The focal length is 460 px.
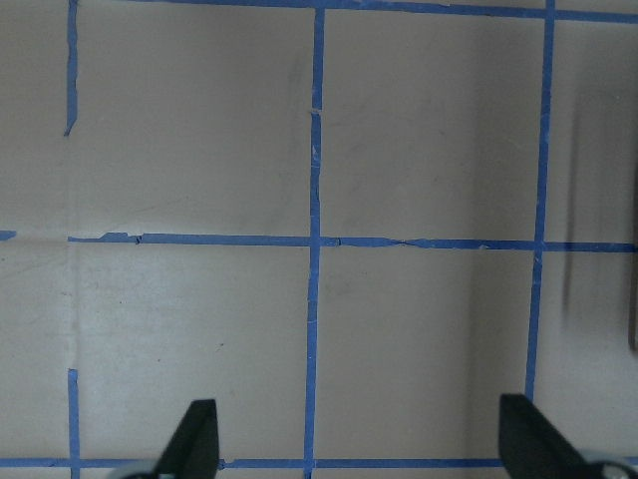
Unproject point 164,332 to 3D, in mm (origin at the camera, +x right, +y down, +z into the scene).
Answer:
(-165, 99, 474)

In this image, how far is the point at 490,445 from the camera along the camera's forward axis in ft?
1.640

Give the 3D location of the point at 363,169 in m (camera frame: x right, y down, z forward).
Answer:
(0.039, -0.069, 0.472)

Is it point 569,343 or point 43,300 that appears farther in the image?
point 569,343

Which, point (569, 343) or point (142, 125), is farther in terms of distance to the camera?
point (569, 343)

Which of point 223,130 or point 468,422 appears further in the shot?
point 468,422

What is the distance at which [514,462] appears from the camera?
0.134 meters

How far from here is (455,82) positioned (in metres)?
0.469

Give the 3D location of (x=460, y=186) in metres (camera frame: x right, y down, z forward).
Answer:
(0.140, -0.052, 0.478)

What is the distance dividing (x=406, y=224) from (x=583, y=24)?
27.4cm

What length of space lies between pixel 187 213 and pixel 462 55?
1.053 feet

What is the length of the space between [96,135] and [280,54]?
0.656ft

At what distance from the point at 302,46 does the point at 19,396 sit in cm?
46.0

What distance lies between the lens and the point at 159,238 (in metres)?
0.467

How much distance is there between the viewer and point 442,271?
0.483 m

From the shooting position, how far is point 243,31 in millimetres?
456

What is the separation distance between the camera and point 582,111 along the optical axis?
0.478 metres

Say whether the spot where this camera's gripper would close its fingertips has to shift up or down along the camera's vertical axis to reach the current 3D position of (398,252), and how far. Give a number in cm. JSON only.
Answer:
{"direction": "up", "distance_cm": 4.3}

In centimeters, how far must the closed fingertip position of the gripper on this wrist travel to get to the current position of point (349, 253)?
32.1

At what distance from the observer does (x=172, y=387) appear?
479 mm

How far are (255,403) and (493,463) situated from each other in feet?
0.879

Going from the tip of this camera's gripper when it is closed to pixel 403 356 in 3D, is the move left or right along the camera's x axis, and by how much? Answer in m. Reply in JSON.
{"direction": "right", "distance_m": 0.072}

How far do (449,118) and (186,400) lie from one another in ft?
1.309

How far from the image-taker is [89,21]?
44.8cm

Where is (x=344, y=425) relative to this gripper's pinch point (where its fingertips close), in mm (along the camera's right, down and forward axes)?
(10, 141, 331)
